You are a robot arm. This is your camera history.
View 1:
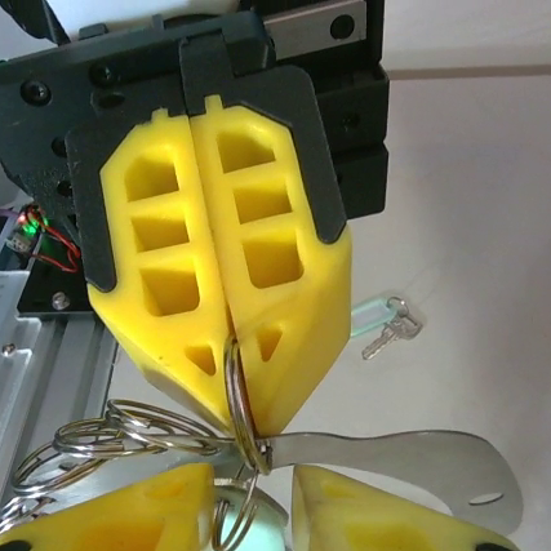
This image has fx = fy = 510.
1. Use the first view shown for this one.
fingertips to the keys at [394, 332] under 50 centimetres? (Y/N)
Y
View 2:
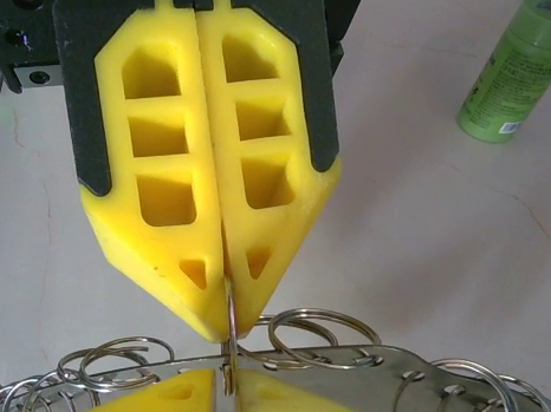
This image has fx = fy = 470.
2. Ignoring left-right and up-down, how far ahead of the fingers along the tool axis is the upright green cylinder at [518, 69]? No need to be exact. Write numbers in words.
thirty centimetres
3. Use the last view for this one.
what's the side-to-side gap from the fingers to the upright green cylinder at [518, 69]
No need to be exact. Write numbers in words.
right: twenty-two centimetres
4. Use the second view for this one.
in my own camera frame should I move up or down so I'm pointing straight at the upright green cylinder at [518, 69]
up
